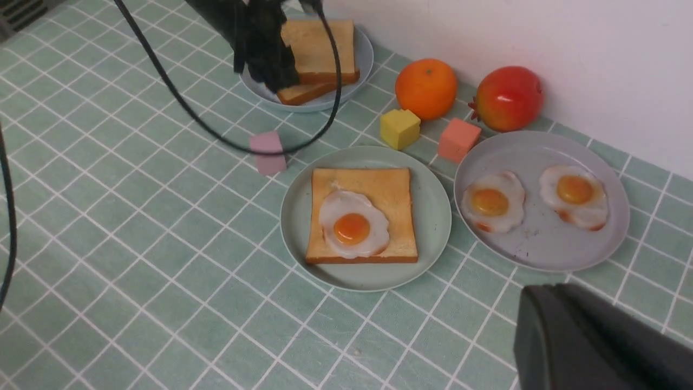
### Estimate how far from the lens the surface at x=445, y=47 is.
650 millimeters

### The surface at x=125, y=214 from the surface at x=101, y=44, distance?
324 millimeters

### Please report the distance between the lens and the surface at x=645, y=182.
573 millimeters

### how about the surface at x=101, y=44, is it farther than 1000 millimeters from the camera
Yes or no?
no

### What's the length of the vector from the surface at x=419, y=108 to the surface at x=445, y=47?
106 millimeters

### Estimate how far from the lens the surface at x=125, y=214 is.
563 millimeters

